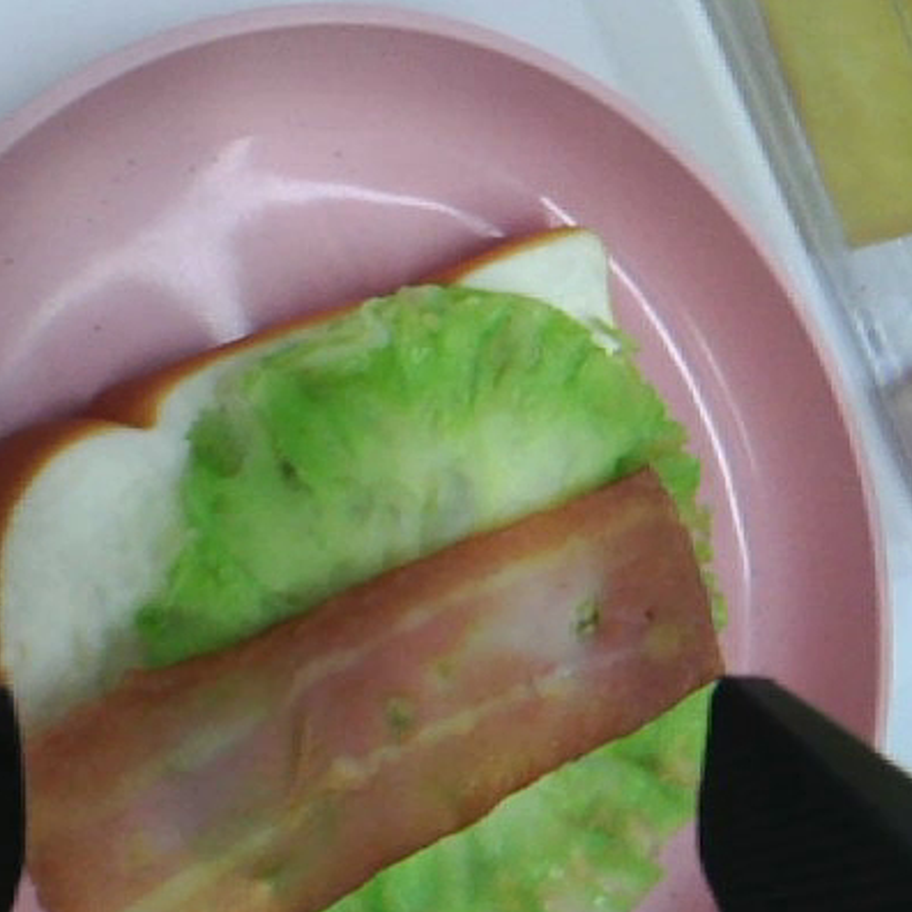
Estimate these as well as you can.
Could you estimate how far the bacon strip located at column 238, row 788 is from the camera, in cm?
16.7 cm
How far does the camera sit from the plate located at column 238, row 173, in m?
0.197 m
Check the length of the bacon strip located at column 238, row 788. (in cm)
12.4 cm
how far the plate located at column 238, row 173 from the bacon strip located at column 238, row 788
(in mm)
103 mm
